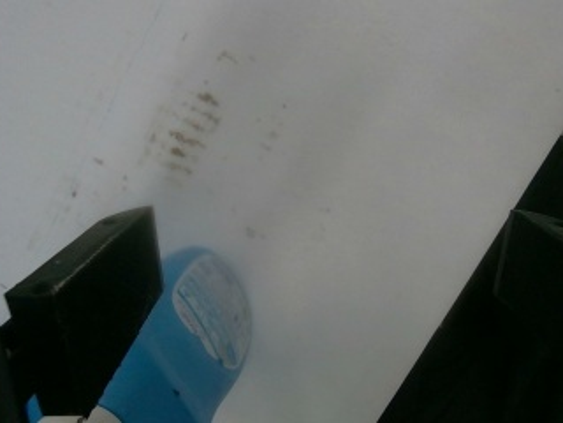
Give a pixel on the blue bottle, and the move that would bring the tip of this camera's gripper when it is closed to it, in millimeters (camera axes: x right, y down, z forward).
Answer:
(190, 344), offset (-60, 62, 88)

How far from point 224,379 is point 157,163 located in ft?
0.529

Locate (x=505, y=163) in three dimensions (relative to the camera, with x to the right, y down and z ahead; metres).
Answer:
(0.166, -0.036, 0.277)

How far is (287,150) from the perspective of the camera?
0.283 meters

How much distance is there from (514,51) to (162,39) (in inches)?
10.07

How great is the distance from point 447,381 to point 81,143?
0.416 metres

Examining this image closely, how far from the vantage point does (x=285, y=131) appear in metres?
0.282

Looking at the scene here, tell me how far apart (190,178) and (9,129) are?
142 mm

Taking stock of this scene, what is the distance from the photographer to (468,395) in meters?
0.397

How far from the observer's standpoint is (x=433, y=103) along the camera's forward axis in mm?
275

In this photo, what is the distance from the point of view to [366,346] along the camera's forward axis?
0.967ft

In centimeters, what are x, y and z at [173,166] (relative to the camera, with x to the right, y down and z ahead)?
(-8.1, -3.4, 28.8)

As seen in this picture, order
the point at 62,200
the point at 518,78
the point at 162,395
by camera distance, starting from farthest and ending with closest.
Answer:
the point at 62,200
the point at 518,78
the point at 162,395

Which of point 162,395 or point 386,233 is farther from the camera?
point 386,233

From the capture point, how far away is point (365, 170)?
0.282 meters

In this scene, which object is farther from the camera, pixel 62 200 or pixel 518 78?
pixel 62 200

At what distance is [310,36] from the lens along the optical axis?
0.902 ft

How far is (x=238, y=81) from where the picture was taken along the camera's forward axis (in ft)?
0.921
